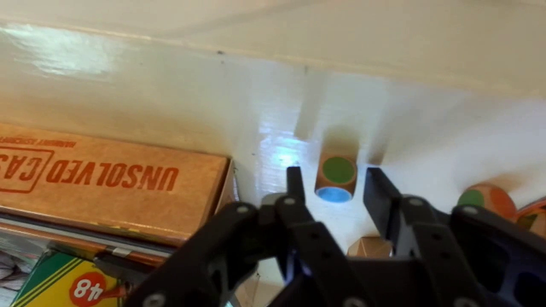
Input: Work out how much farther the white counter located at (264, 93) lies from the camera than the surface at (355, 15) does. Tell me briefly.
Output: Around 26 mm deeper.
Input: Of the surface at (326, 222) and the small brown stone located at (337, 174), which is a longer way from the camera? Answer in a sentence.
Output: I'd go with the surface at (326, 222).
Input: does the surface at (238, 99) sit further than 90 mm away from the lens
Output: yep
